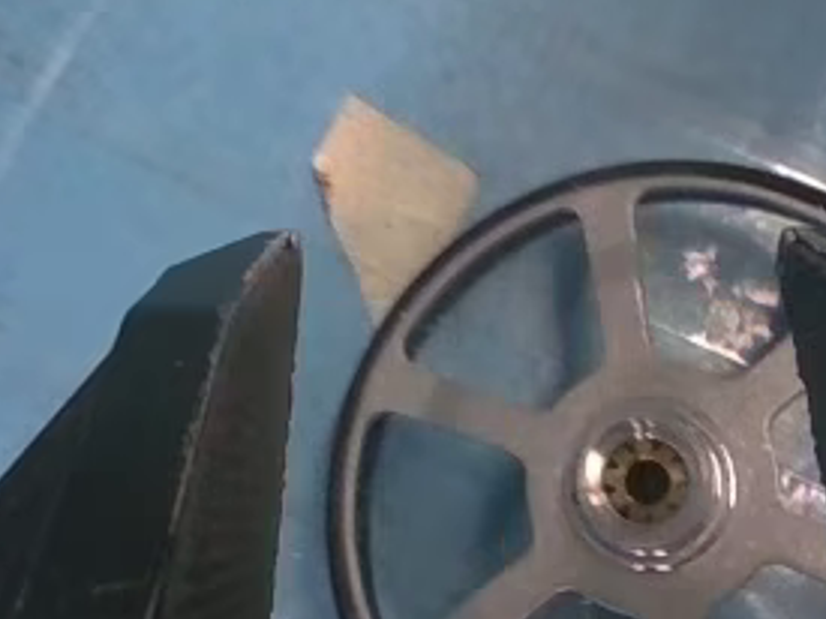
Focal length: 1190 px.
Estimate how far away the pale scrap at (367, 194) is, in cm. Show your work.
True span ≈ 2.5 cm
Endpoints: (316, 148), (434, 255)
Apparent span = √((434 - 316)² + (255 - 148)²) = 159 px
Depth = focal length × true span / apparent span = 1190 × 2.5 / 159 = 18.7 cm
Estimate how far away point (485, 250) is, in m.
0.172
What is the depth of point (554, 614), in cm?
16.0
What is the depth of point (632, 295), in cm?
16.7
